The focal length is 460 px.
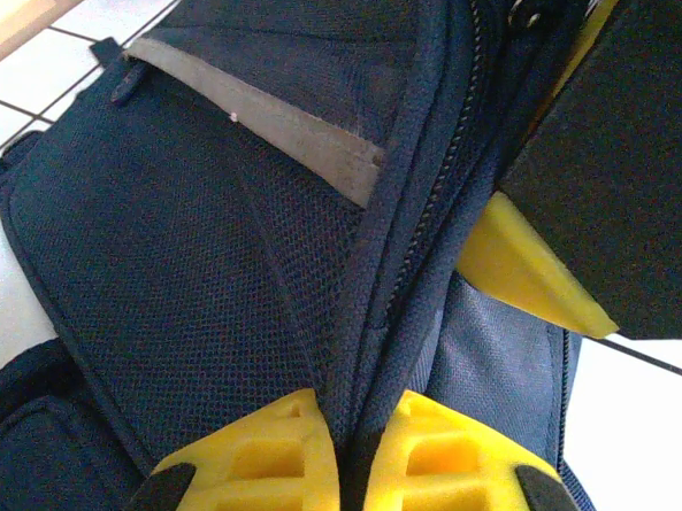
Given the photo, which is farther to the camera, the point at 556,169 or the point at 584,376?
the point at 584,376

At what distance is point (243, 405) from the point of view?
0.388 ft

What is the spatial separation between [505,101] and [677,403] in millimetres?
215

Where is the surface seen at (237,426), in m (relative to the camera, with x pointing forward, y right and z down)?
(0.076, -0.017, 0.029)

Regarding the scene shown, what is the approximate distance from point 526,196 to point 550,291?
0.061ft

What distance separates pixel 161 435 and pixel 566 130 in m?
0.123

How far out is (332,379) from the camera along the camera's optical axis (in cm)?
7.8

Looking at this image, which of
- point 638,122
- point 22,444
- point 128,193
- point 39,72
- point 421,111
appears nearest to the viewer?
point 638,122

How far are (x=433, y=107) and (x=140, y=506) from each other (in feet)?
0.241

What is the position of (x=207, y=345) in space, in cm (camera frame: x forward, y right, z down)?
(13.2, -3.9, 2.6)

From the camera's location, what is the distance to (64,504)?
13.3 centimetres

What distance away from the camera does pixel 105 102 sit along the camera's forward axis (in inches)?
8.43

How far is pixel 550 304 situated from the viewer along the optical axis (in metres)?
0.082

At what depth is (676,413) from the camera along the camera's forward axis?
8.45 inches

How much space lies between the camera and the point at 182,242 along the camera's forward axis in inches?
6.09

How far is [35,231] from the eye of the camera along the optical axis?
0.186 meters

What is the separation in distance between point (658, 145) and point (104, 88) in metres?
0.237

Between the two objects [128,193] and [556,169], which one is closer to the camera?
[556,169]

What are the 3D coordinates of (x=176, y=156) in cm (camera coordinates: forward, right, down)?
(17.6, -6.4, -3.9)

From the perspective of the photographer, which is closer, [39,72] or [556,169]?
[556,169]

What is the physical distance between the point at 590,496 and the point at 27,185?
0.291 m

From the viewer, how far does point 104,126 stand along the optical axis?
0.677 feet

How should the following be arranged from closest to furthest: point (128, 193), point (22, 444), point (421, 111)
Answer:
point (421, 111), point (22, 444), point (128, 193)
